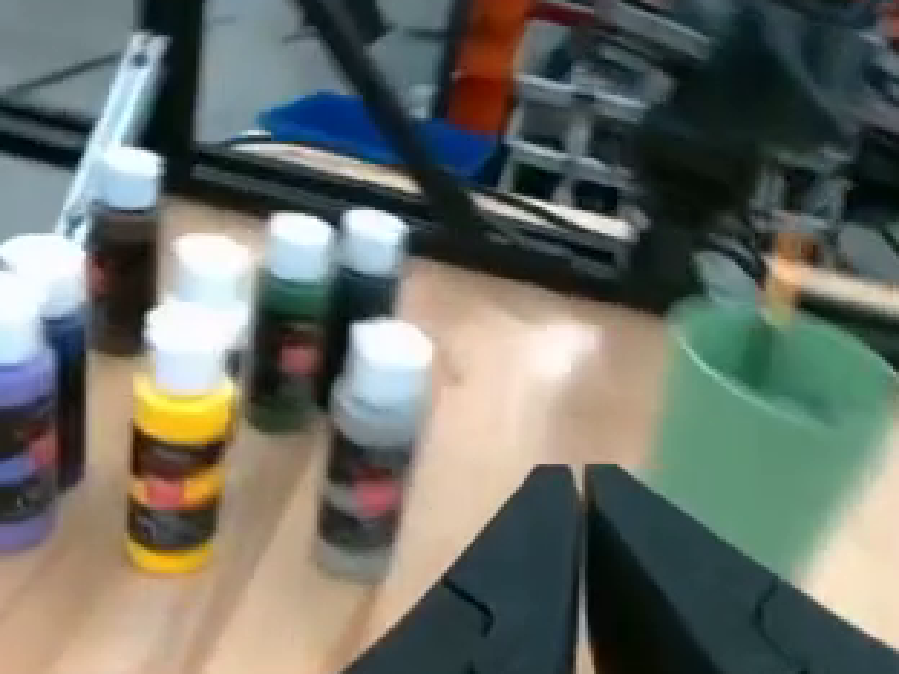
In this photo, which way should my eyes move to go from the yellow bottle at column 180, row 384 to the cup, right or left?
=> right
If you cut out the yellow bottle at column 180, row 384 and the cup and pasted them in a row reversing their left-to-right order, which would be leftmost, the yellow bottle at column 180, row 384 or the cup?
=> the cup
